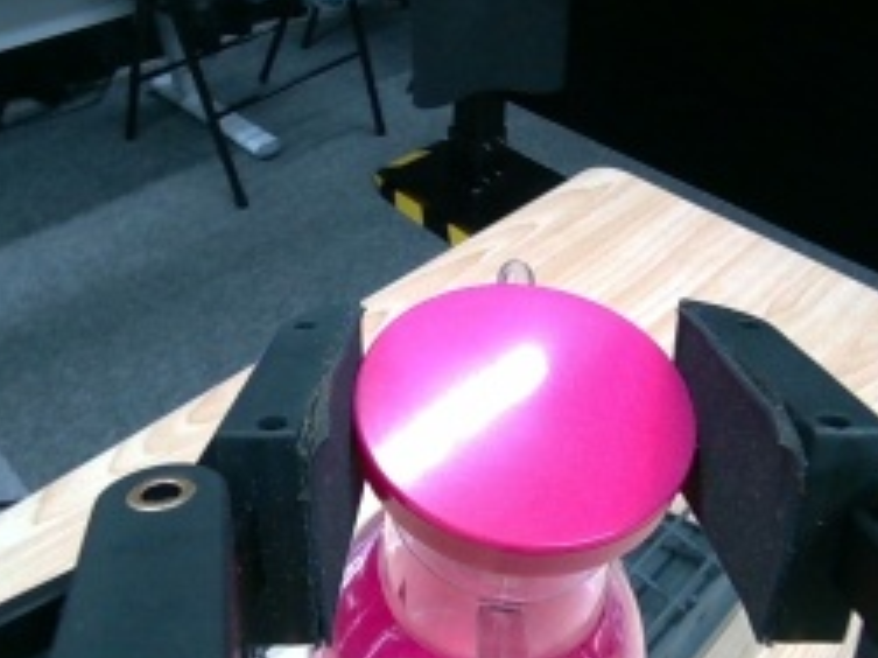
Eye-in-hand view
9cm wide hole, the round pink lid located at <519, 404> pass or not yes
